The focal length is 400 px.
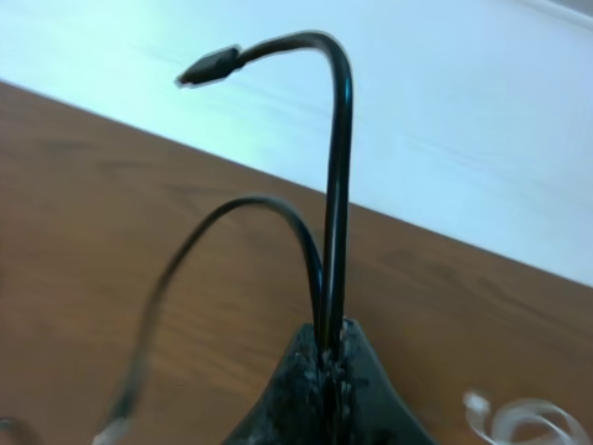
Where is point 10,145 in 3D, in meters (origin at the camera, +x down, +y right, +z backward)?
(-0.116, -0.428, -0.622)

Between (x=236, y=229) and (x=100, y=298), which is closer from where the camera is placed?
(x=100, y=298)

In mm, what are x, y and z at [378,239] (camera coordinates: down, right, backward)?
(27, 133, -638)

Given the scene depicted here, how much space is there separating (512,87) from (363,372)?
1.681ft

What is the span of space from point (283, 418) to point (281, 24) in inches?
20.22

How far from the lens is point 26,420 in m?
0.389

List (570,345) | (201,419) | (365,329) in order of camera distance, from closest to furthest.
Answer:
(201,419) → (365,329) → (570,345)

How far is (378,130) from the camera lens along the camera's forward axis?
0.556 m

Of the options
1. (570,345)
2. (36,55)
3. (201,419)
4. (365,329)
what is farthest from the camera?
(36,55)

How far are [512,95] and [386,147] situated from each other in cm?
17.3

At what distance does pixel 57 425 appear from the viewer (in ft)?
1.282

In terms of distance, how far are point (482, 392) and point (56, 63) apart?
2.485 ft

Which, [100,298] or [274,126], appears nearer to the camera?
[100,298]

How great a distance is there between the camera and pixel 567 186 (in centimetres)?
54.1

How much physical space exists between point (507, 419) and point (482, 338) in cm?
10.8

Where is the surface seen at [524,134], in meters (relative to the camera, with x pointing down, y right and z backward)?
(-0.117, 0.301, -0.508)

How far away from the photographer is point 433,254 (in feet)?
2.094

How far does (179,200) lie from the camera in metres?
0.611

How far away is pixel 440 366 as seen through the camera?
19.98 inches

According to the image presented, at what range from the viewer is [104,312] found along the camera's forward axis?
474 mm

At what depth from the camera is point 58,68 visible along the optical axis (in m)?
0.620

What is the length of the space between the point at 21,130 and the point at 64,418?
1.524 ft

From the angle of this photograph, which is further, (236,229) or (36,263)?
(236,229)
